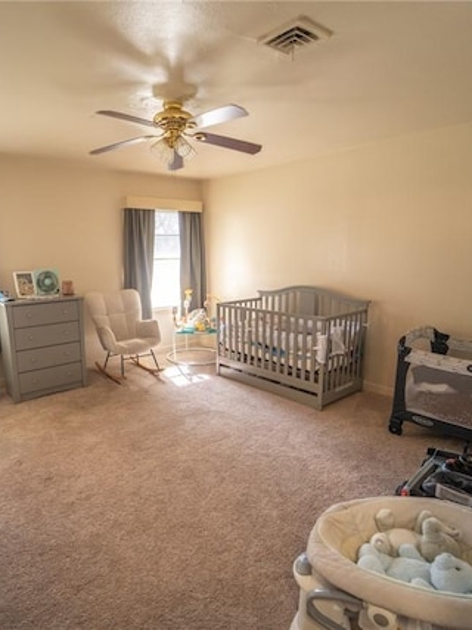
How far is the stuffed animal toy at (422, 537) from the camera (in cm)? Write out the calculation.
Edge pixels: (369, 539), (461, 552)
Actual span ≈ 35.2 cm
Span in pixels = √((461 − 369)² + (552 − 539)²) = 93 px
Focal length ≈ 390 px
Depth = focal length × actual span / span in pixels = 390 × 35.2 / 93 = 147.6 cm
